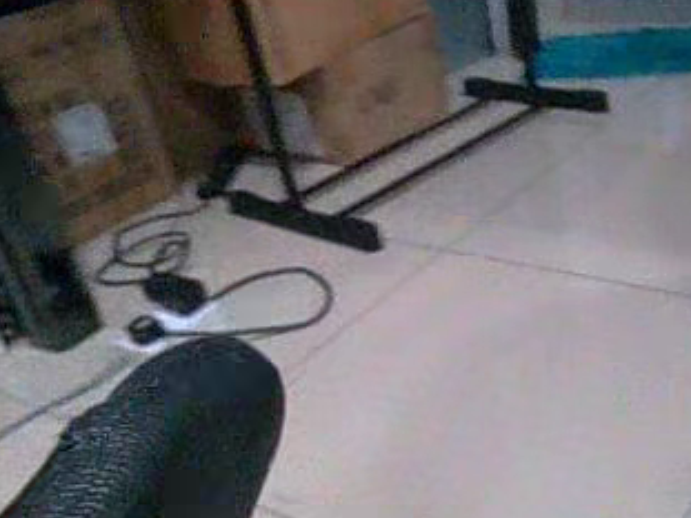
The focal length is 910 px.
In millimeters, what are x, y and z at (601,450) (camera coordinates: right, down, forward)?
(270, 202, 920)

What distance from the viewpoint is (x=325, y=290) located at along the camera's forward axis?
1.354 metres

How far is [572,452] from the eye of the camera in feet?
3.054

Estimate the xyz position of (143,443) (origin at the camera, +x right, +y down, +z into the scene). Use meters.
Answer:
(-0.016, 0.015, 0.075)

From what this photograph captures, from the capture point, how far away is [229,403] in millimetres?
82

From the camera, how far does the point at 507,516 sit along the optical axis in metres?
0.875

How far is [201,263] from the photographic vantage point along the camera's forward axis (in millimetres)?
1524

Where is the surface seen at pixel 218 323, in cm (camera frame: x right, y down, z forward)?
(-17.3, 9.3, 132.3)

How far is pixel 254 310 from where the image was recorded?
135.4 cm

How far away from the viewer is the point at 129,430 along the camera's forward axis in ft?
0.248

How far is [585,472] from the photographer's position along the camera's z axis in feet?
2.954

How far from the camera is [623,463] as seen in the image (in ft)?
2.941
